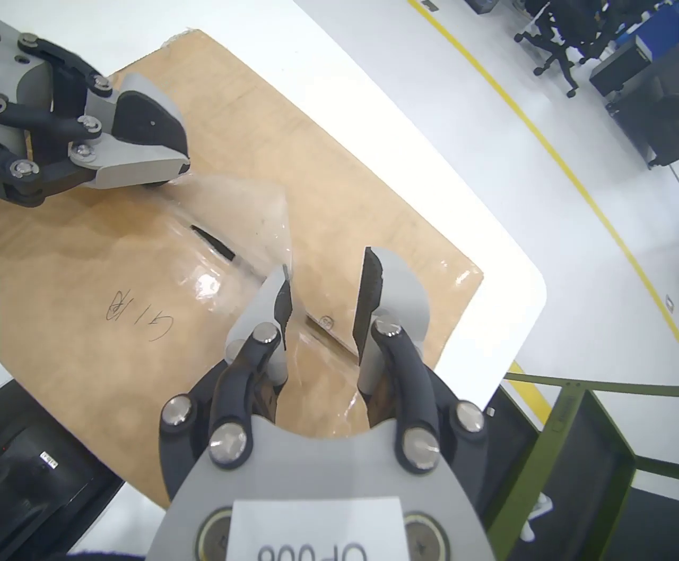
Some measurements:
1. At what distance from the camera does the tape at (x=534, y=130) appear?
The depth is 1588 mm.
2. Which one is less deep in the scene, the point at (x=309, y=289) or the point at (x=497, y=205)?
The point at (x=309, y=289).
3. Calculate the distance from the tape at (x=534, y=130) to the point at (x=579, y=500).
I get 2003 mm.
4. I want to know how far the point at (x=579, y=500) is from the camera.
Roughly 576 mm from the viewpoint.
5. Can you tell if the point at (x=188, y=540) is more than 19 mm away from the camera? Reply YES or NO.
YES
